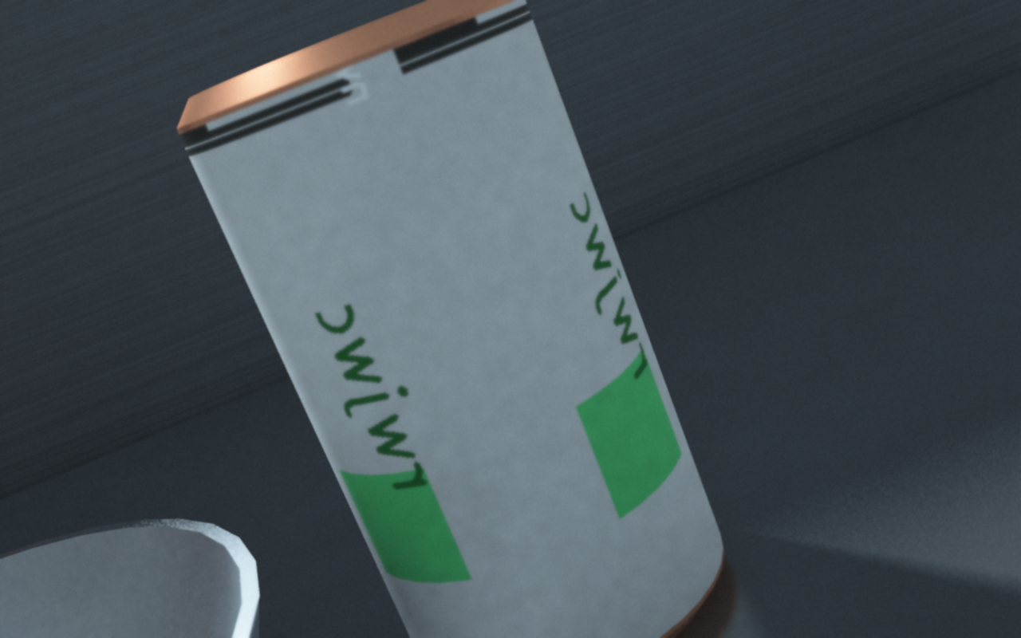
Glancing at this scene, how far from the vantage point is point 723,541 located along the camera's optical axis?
234mm

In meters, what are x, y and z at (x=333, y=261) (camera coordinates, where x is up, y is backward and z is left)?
(0.009, -0.180, 0.028)

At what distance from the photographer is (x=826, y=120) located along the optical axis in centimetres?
54.5

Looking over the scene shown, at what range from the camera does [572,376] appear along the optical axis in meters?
0.190

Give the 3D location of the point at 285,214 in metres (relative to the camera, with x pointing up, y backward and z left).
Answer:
(0.017, -0.180, 0.036)

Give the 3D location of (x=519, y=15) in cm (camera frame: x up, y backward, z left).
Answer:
(5.1, -18.9, -0.2)

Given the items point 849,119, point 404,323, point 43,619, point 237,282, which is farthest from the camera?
point 849,119

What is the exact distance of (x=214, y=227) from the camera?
50.5cm

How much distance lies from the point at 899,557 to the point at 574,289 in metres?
0.079

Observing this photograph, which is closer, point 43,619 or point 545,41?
point 43,619

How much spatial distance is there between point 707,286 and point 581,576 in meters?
0.224

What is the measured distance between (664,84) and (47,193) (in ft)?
0.929

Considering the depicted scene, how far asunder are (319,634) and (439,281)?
0.120 metres

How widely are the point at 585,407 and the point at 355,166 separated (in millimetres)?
56

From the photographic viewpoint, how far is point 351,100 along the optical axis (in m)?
0.172

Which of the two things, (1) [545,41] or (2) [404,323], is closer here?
(2) [404,323]

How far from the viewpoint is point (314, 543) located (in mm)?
316

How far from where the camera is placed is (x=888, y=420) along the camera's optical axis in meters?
0.257

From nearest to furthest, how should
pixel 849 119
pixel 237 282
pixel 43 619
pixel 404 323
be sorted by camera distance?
pixel 404 323, pixel 43 619, pixel 237 282, pixel 849 119

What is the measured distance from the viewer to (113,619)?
0.241 metres

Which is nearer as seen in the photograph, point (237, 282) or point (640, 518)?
point (640, 518)

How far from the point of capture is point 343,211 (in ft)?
0.579
